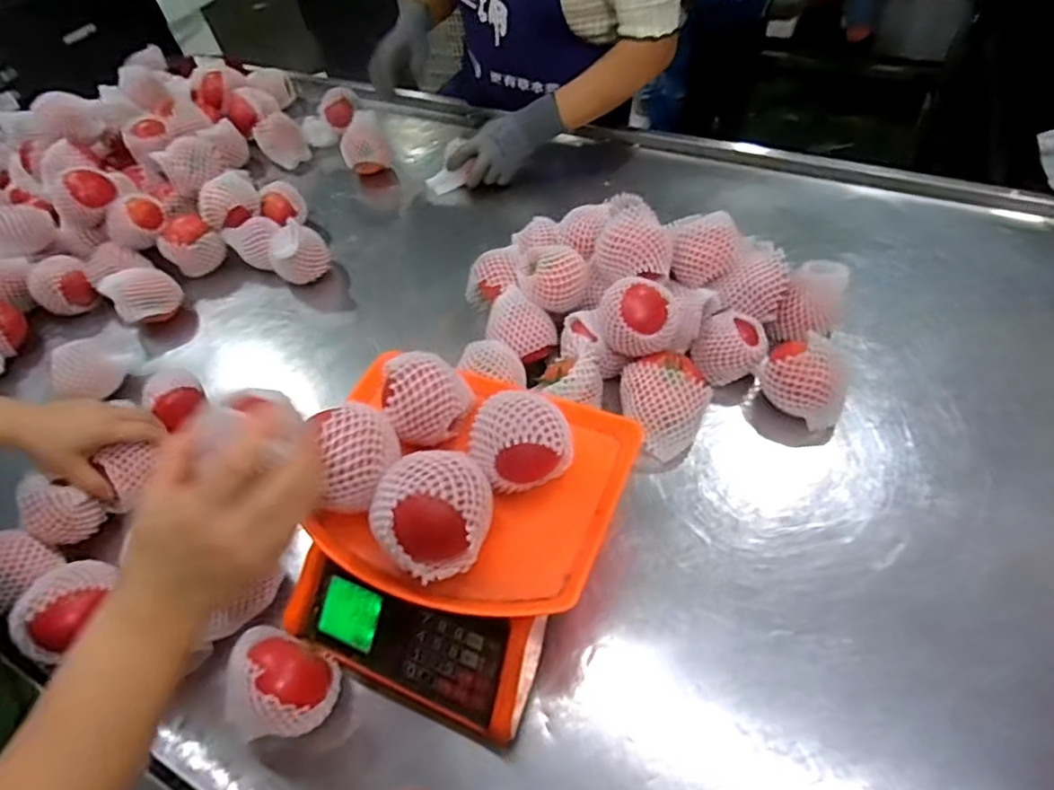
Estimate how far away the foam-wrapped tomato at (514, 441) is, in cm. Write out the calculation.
Edge pixels: (468, 445), (573, 445)
True span: about 9.0 cm
Span in pixels = 573 - 468 = 105 px
Focal length: about 600 px
Distance = focal length * true span / span in pixels = 600 * 9.0 / 105 = 51.4 cm
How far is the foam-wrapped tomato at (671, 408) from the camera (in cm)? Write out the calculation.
Edge pixels: (665, 351), (665, 463)
True span: about 12.5 cm
Span in pixels = 463 - 351 = 112 px
Distance = focal length * true span / span in pixels = 600 * 12.5 / 112 = 67.0 cm
